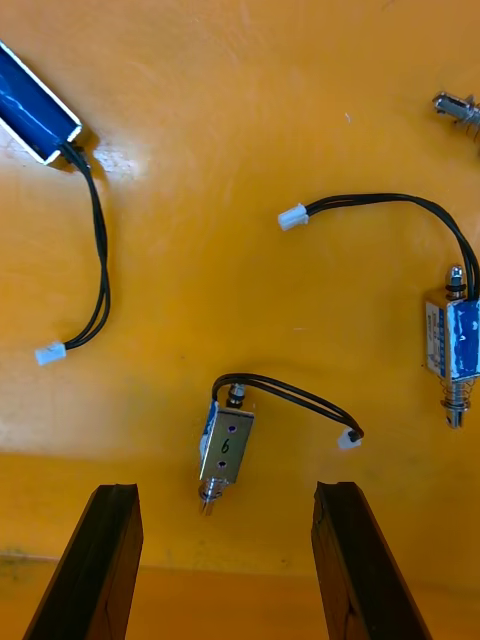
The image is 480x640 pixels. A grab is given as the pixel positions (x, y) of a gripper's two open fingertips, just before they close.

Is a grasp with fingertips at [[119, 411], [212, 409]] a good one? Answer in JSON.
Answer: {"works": false, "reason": "finger_hits_object"}

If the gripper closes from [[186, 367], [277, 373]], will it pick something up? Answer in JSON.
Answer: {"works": false, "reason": "slips"}

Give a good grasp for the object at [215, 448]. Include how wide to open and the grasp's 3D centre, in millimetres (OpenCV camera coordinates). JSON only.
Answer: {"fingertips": [[170, 443], [267, 454]], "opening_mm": 37, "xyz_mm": [-4, 52, 148]}

